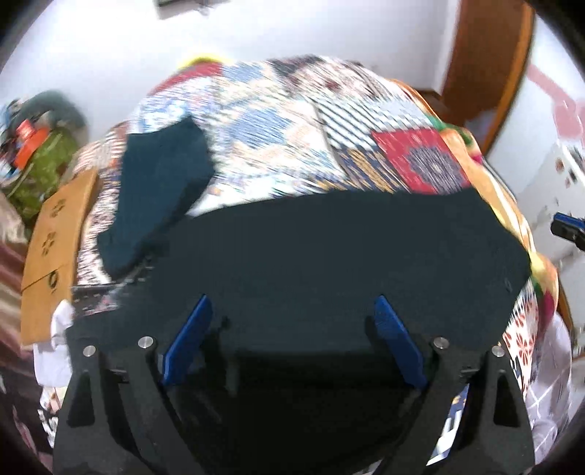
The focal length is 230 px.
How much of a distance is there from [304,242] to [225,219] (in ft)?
0.247

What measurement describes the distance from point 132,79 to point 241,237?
4.856ft

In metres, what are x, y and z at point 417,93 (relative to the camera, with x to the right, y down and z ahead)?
(0.303, -0.345, 0.402)

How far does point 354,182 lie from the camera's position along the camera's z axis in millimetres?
272

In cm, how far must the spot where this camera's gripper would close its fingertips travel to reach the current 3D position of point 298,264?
3.7

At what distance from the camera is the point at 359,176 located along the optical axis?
11.17 inches

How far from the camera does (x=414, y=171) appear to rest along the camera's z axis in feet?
1.041

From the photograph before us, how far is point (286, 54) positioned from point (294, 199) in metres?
1.479

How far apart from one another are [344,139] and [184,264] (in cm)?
30.5

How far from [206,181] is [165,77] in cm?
130.6

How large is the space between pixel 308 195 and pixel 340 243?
0.058m

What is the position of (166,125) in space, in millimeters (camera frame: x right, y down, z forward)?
(-322, -281, 455)

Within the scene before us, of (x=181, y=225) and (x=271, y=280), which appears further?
(x=181, y=225)

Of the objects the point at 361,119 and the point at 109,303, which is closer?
the point at 109,303

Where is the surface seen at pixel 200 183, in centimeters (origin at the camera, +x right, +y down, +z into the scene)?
(-11.8, -6.7, 26.5)

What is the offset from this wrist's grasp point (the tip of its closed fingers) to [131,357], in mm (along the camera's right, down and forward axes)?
(-57, 8, -76)

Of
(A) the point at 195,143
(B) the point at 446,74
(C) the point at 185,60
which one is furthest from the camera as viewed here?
(B) the point at 446,74

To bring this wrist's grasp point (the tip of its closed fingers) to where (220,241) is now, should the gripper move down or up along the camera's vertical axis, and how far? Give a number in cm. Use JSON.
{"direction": "up", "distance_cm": 3.0}

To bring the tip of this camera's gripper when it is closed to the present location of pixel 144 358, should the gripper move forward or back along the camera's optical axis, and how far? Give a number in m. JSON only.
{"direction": "back", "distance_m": 0.075}

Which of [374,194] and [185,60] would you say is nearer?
[374,194]

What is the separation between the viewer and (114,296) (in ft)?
0.800

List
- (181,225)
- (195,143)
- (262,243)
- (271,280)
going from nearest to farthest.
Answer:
(271,280), (262,243), (181,225), (195,143)

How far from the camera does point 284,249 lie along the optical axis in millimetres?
173

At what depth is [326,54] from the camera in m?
1.189

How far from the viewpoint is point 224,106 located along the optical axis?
0.469 m

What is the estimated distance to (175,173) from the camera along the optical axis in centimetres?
30.9

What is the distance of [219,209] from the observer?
20.3cm
